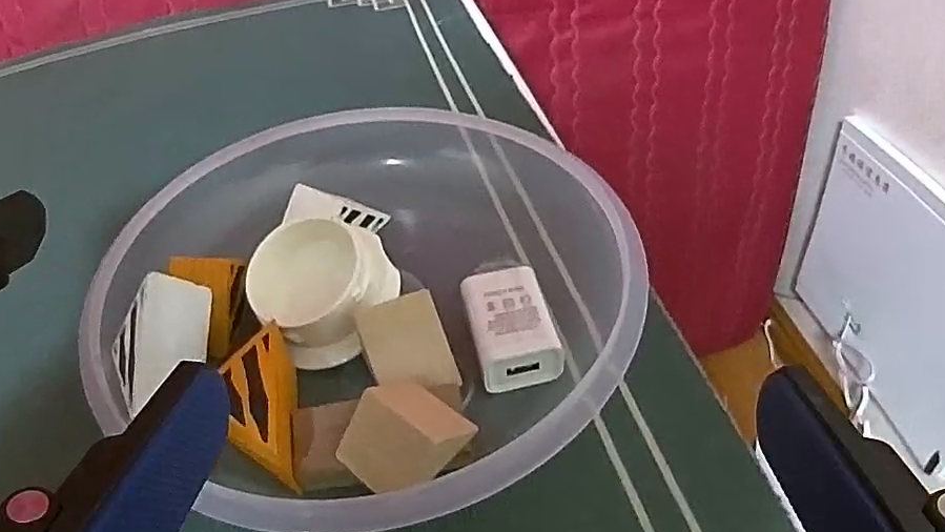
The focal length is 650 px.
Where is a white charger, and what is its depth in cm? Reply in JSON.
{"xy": [515, 326], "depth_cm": 23.0}
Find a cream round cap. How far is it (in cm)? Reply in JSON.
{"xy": [310, 273], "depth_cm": 24.0}
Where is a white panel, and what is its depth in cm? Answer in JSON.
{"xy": [909, 289], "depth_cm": 70.4}
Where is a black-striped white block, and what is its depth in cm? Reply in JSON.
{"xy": [163, 326], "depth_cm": 21.3}
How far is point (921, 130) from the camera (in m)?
0.67
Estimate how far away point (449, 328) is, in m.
0.26
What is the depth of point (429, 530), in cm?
18.9
